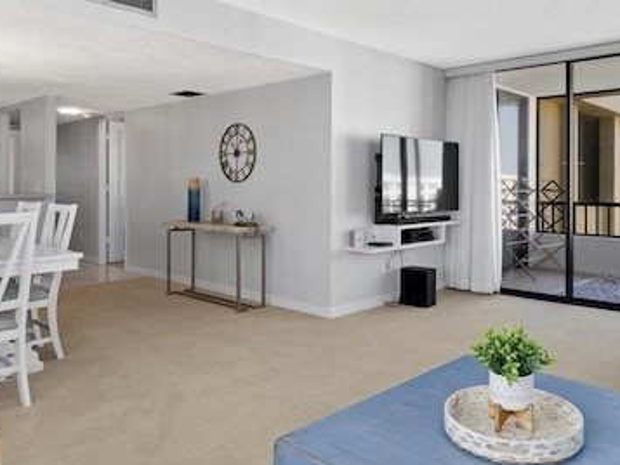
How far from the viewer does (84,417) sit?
121 inches

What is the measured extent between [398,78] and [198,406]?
3.69 meters

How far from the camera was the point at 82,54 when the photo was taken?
4.42m

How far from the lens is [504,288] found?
591 centimetres

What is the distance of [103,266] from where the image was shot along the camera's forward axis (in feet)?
27.3

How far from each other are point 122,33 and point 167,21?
32 centimetres

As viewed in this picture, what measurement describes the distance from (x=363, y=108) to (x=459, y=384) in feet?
11.6

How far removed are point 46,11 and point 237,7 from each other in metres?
1.27

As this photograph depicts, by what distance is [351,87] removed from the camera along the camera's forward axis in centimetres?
505

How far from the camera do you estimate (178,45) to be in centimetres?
407

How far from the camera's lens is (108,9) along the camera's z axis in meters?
3.48

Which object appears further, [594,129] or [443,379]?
[594,129]

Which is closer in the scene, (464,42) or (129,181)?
(464,42)

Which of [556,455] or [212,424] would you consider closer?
[556,455]

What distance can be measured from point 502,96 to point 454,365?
174 inches

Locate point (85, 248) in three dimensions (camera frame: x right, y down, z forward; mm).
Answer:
(-3262, 203, 8885)

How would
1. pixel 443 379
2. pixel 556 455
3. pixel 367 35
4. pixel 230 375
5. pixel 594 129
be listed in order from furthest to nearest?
pixel 594 129 > pixel 367 35 > pixel 230 375 > pixel 443 379 > pixel 556 455

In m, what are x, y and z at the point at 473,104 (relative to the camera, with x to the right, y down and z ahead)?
(1.76, -1.37, 5.81)

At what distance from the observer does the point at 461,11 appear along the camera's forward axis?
3.96 metres

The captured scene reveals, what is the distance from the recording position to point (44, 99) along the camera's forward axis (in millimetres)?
6582

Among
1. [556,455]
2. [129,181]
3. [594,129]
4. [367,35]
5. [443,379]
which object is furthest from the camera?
[129,181]

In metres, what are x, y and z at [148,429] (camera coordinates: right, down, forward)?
(-0.75, 0.92, 2.90)

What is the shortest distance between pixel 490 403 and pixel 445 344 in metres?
2.47
